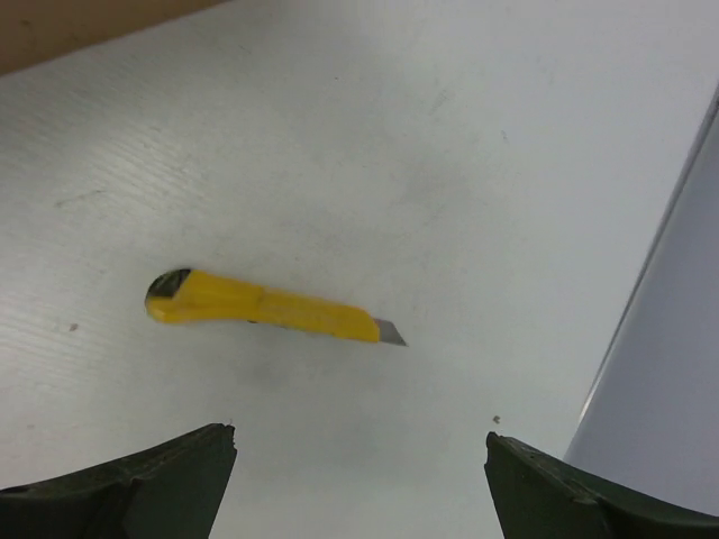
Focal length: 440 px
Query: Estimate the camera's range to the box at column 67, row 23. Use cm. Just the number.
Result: 18.1
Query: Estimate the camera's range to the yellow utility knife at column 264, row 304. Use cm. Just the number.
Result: 23.2
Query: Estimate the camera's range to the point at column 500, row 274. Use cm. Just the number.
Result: 31.1
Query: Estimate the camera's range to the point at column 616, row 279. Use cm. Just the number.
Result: 36.3
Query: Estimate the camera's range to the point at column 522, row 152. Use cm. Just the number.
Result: 29.8
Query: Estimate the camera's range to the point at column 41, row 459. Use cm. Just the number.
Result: 21.9
